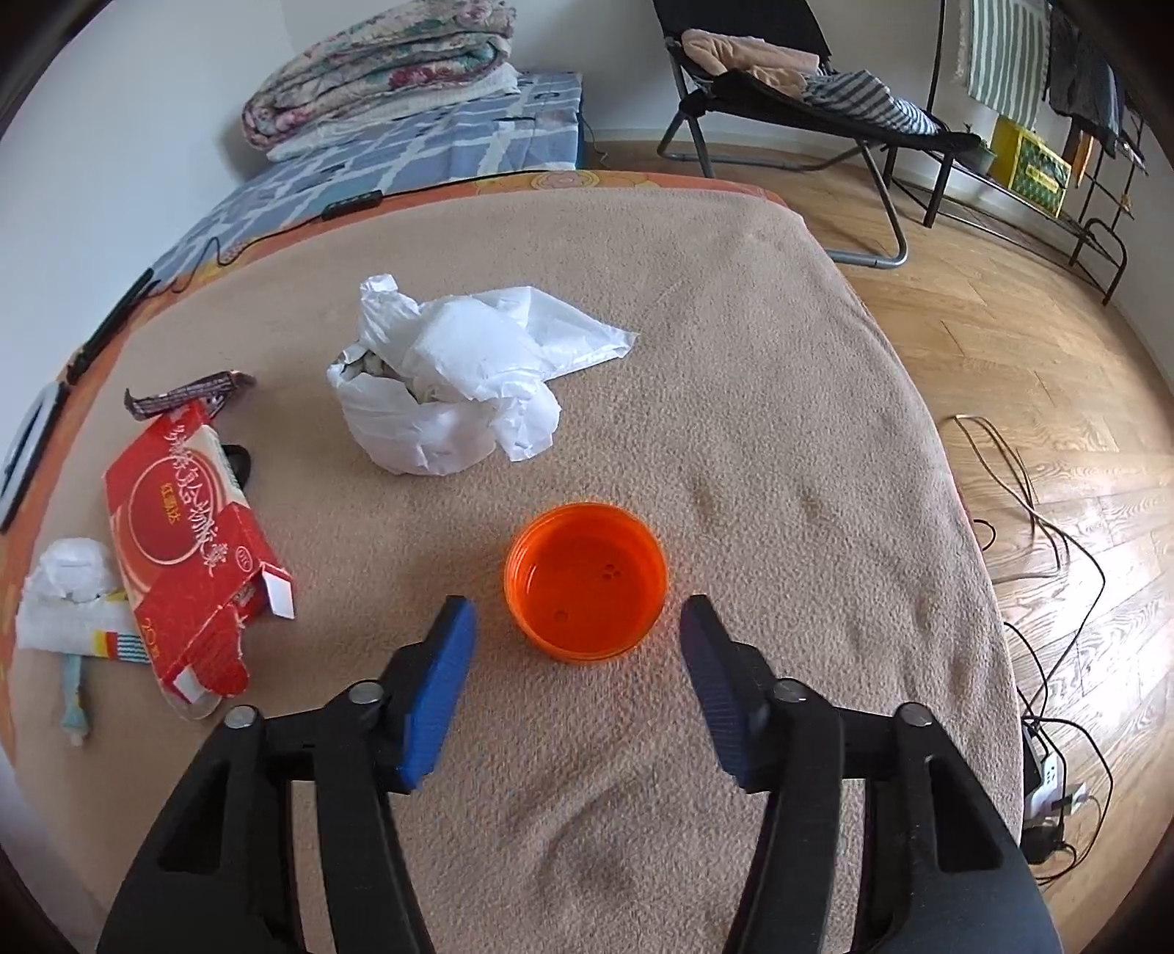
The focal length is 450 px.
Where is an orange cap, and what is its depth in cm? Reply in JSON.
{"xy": [585, 580], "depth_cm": 13.5}
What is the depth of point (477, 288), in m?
0.228
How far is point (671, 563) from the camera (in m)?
0.147
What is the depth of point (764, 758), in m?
0.062
